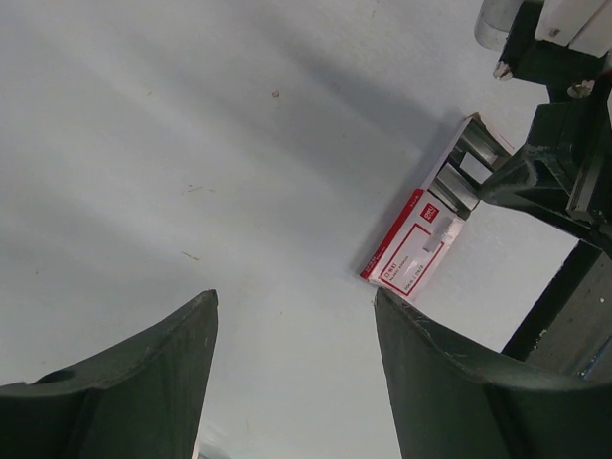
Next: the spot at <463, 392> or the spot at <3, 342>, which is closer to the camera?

The spot at <463, 392>.

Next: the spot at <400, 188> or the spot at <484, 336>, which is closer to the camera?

The spot at <400, 188>.

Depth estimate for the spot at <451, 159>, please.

24.7 centimetres.

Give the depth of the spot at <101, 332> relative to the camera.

22.2 centimetres.

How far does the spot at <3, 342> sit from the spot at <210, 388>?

11.8 centimetres.

